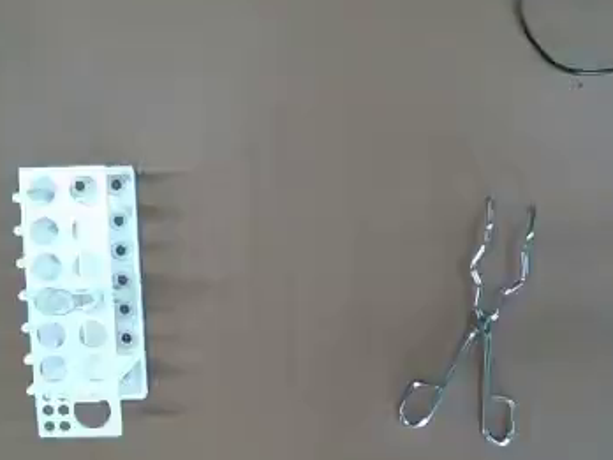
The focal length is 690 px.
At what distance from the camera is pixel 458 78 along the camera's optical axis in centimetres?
62.1

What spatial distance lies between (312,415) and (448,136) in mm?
290

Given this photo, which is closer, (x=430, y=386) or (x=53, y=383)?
(x=53, y=383)

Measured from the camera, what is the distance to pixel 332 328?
642 mm

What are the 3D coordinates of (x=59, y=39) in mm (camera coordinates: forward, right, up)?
(617, -224, 172)

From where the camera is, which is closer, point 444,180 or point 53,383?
point 53,383

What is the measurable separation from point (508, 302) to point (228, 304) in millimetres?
261

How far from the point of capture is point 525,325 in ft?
2.105

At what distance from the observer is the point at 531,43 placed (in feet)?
2.027

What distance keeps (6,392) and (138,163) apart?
0.258 meters

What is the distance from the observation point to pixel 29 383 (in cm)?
64.5

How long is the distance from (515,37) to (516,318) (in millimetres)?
255

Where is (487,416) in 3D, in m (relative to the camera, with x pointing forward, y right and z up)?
(0.650, 0.172, -0.179)

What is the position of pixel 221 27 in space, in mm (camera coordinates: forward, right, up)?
(617, -77, 181)

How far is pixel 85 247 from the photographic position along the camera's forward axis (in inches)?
21.68

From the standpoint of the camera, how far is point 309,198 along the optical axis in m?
0.631

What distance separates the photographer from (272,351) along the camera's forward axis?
2.113 ft

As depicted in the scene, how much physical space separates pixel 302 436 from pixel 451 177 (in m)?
0.283

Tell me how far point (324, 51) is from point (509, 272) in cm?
26.3

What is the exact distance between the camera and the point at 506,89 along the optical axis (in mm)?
622
